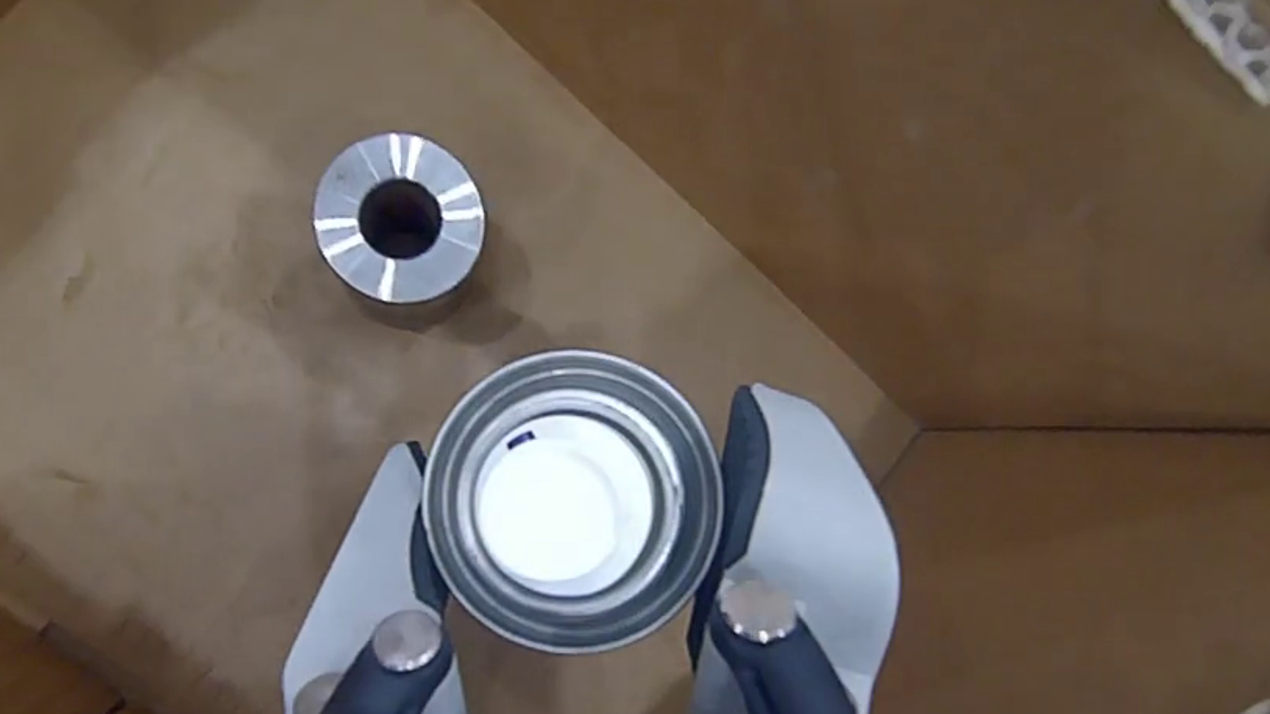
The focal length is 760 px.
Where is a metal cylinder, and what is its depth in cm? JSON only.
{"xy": [401, 219], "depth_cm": 18.8}
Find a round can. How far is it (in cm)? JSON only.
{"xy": [574, 493], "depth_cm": 10.5}
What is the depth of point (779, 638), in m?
0.081
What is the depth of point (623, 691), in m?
0.239
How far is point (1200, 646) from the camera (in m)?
0.133
